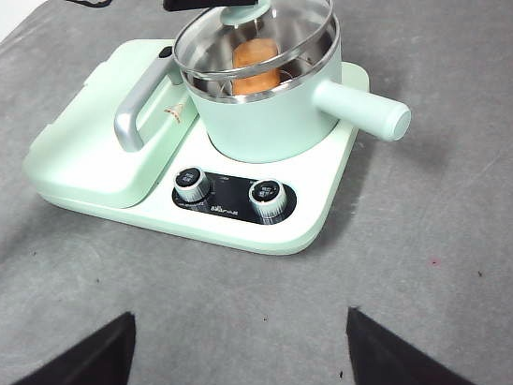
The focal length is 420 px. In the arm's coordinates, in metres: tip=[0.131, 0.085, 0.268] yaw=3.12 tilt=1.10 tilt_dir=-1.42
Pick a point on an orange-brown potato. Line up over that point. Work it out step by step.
Orange-brown potato: pixel (256, 84)
Where the gripper would land: below the image
Gap right in the image ≈ -0.016 m
Gap up in the image ≈ 0.275 m
Image right, in the arm's axes = (cos(yaw), sin(yaw)) = (cos(3.12), sin(3.12)) = (-1.000, 0.022)
Image up, in the arm's axes = (-sin(yaw), cos(yaw)) = (-0.022, -1.000)
Move = gap right * image right + gap up * image up = -0.016 * (-1.000, 0.022) + 0.275 * (-0.022, -1.000) = (0.010, -0.275) m
Goal = tip + move = (0.131, 0.085) + (0.010, -0.275) = (0.141, -0.190) m
Length of the move = sqrt(0.010^2 + (-0.275)^2) = 0.275 m
Lined up before moving (within 0.02 m)? 0.275 >= 0.02, so no
